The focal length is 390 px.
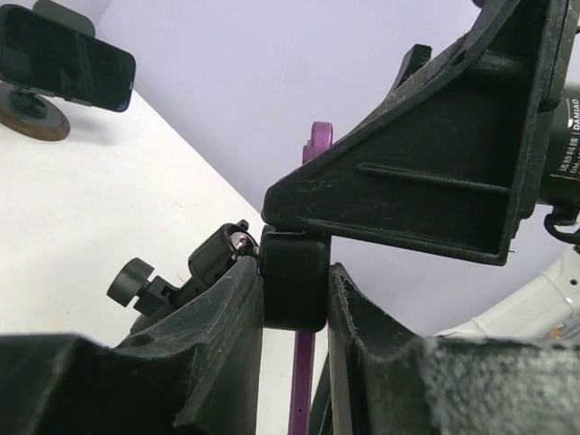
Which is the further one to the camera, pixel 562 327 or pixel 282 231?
pixel 562 327

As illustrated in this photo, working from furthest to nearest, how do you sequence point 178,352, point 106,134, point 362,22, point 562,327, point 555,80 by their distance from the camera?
1. point 362,22
2. point 106,134
3. point 562,327
4. point 555,80
5. point 178,352

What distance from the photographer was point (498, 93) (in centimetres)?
12.5

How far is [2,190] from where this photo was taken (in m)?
0.37

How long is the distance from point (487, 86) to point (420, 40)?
0.60 metres

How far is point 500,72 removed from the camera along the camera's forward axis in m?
0.12

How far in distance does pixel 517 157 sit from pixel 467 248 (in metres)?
0.03

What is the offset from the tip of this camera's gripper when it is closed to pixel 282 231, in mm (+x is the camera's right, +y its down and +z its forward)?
(-5, -13, -7)

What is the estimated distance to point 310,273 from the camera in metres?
0.14

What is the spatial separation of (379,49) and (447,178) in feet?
2.02

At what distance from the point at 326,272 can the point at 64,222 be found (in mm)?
353

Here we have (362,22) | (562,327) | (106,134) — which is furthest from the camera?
(362,22)

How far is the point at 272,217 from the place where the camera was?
138mm

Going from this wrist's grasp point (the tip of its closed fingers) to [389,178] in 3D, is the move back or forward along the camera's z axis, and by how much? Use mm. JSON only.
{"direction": "back", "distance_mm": 18}

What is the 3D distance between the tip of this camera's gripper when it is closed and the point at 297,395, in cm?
5.0

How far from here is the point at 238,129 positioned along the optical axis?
75.8 centimetres

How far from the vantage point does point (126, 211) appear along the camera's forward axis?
1.571ft

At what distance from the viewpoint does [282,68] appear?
2.338 ft

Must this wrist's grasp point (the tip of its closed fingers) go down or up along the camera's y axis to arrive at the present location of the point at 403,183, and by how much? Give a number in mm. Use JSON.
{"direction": "up", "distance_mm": 30}

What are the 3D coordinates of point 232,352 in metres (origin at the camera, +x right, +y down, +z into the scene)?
(-0.012, 0.028, 0.082)

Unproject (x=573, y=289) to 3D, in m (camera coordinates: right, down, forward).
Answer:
(0.295, 0.075, 0.391)

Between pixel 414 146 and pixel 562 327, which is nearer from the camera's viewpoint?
pixel 414 146

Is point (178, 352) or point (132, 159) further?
point (132, 159)

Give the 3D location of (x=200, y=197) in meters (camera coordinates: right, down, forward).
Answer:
(-0.140, -0.032, 0.630)

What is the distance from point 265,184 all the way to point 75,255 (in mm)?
432

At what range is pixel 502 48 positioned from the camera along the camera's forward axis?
0.12 meters

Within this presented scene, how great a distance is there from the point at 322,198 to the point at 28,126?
1.476 ft
